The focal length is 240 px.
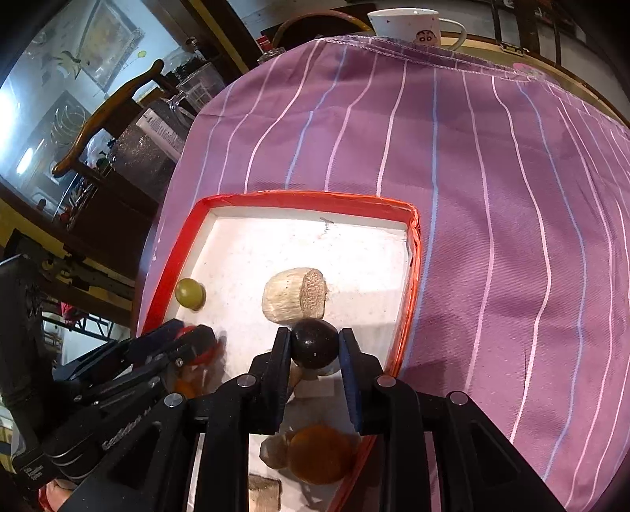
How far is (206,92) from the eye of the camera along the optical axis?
33.2 cm

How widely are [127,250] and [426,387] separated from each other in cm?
120.7

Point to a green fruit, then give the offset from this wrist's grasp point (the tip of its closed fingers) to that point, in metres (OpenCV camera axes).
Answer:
(190, 294), offset (-0.104, -0.018, 0.057)

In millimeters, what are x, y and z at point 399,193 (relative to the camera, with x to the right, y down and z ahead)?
(64, -56, 161)

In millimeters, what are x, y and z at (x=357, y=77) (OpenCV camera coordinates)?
(59, -252, 235)

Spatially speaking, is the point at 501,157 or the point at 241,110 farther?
the point at 241,110

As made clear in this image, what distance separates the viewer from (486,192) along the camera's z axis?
0.458 ft

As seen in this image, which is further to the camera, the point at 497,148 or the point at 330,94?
the point at 330,94

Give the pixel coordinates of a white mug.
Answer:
(409, 21)

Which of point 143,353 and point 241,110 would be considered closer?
point 143,353

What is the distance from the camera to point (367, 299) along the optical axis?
14.8cm

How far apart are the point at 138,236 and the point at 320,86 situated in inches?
41.12

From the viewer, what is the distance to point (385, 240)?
0.158 metres

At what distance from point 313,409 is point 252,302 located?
90mm

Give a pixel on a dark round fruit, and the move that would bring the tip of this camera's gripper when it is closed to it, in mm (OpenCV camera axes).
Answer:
(314, 348), offset (0, 1, -15)

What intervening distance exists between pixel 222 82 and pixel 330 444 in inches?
20.54

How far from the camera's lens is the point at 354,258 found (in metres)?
0.162

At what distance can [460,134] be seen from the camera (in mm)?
166

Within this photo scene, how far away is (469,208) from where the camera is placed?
139 mm

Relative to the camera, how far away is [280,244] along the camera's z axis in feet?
0.623
